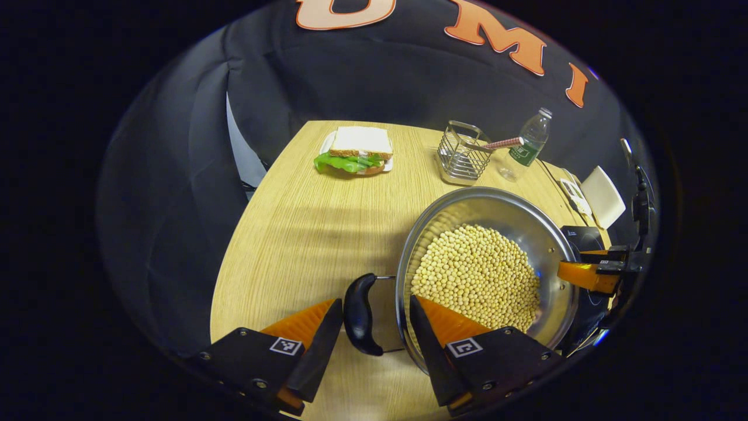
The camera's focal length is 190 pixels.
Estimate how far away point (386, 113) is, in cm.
51.2
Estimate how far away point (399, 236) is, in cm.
25.4
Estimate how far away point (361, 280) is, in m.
0.146
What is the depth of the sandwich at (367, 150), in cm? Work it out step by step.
Physical size ≈ 10.7 cm
Edge pixels: (329, 148), (392, 152)
Size in pixels = √((392 - 329)² + (152 - 148)²) = 63 px
Distance from the camera = focal length · physical size / size in pixels = 190 · 10.7 / 63 = 32.3 cm
